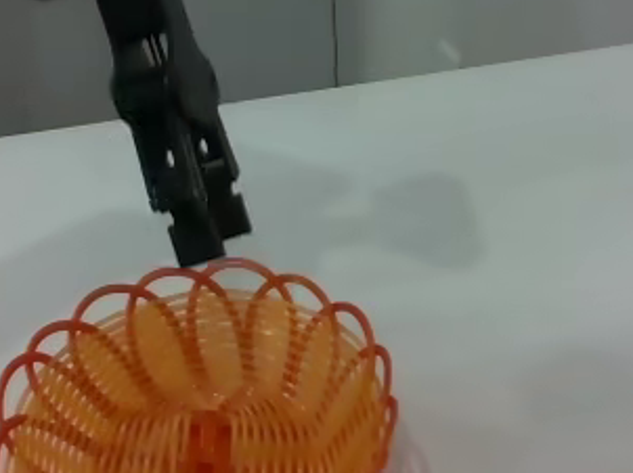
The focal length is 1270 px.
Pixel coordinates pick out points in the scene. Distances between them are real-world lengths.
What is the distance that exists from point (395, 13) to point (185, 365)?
1179 millimetres

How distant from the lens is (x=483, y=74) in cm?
84.0

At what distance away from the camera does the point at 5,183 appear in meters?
0.713

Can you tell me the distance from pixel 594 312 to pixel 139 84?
9.46 inches

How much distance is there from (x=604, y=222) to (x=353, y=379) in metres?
0.224

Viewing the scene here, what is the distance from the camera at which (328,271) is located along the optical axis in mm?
620

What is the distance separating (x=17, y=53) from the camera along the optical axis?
80.04 inches

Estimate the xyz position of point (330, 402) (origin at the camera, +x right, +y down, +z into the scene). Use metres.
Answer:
(0.005, 0.064, 0.492)

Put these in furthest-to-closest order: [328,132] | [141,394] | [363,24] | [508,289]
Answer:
[363,24] > [328,132] > [508,289] > [141,394]

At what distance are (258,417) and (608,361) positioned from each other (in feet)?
0.513

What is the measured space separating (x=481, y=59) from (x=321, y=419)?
0.928m

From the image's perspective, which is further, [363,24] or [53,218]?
[363,24]

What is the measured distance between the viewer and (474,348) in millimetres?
560

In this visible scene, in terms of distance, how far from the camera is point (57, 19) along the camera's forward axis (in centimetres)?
201.2

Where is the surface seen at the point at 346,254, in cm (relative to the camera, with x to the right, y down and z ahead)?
(1.5, 0.9, 63.4)

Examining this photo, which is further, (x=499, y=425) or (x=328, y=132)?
(x=328, y=132)

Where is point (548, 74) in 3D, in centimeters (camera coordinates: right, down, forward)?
(15.4, -10.8, 83.9)

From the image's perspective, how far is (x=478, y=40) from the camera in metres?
1.361

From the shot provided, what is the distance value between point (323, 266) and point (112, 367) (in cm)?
14.7

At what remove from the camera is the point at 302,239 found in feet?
2.126

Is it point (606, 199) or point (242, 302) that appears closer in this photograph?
point (242, 302)

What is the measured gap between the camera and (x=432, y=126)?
76.7cm

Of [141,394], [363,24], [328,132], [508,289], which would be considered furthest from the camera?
[363,24]
